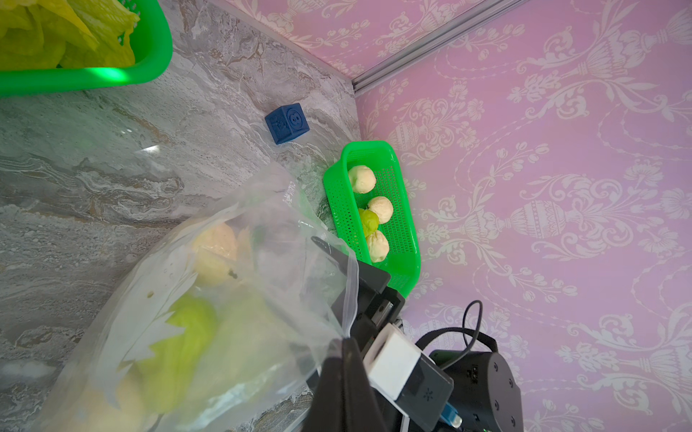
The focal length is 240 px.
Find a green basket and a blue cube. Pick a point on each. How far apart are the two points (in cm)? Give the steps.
Green basket: at (383, 167), depth ≈ 70.5 cm
Blue cube: at (287, 122), depth ≈ 45.3 cm
Difference in the image plane ≈ 22.4 cm
Depth difference = 70.5 − 45.3 = 25.2 cm
Distance = √(difference in the image plane² + depth difference²) = √(22.4² + 25.2²) = 33.7 cm
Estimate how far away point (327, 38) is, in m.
0.602
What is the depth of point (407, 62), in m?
0.700
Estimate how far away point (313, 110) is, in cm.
59.4
